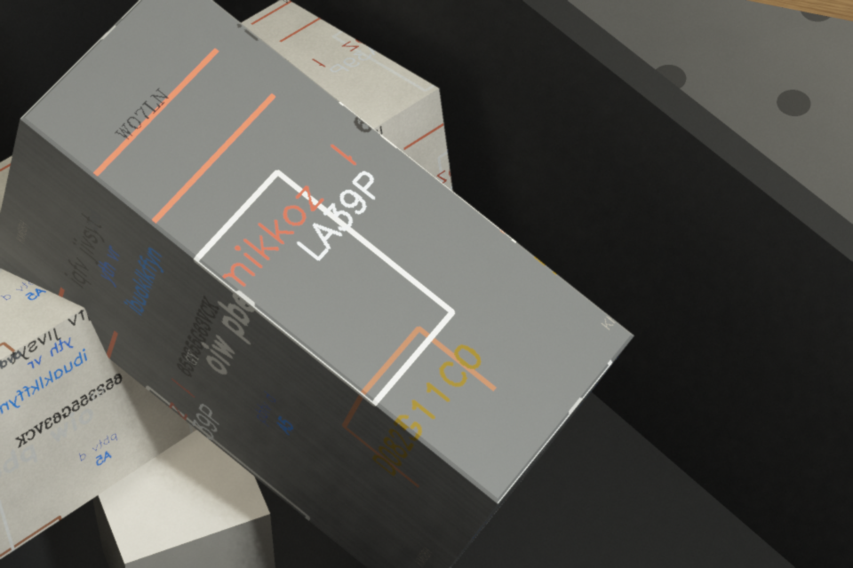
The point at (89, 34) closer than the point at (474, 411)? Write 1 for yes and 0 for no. 0
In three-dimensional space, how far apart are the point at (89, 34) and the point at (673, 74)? 216 mm
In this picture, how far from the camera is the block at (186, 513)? Roughly 840 mm from the viewpoint.
